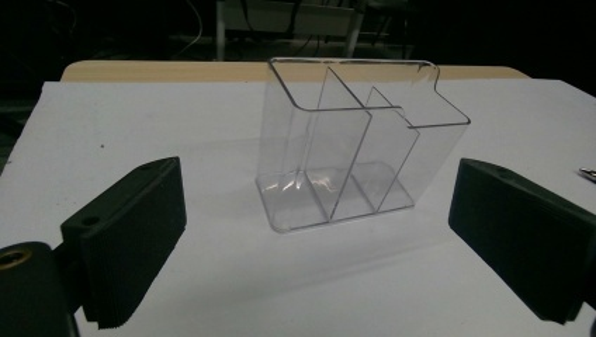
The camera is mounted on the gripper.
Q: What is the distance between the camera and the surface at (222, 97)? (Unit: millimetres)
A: 337 mm.
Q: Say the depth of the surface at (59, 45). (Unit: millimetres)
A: It's 1321 mm away.
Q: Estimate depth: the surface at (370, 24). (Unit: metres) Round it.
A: About 2.16 m.
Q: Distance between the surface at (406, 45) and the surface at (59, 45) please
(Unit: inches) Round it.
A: roughly 82 in
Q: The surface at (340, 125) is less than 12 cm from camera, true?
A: nope
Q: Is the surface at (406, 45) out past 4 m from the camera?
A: nope
